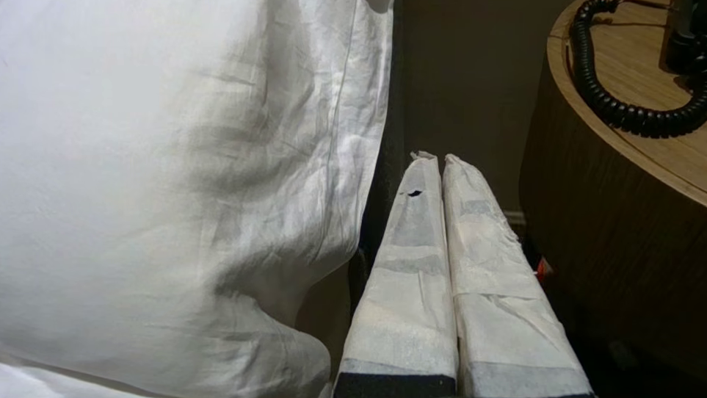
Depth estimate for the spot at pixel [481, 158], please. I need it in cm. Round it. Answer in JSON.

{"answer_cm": 86}

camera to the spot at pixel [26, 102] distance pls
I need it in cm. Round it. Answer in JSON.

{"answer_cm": 26}

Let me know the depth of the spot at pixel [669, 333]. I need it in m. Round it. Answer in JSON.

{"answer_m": 0.34}

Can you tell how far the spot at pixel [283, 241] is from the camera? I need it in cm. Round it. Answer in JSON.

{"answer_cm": 28}

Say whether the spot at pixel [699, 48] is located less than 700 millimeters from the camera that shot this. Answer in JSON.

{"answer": true}

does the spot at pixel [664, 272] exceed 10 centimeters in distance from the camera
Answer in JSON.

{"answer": true}

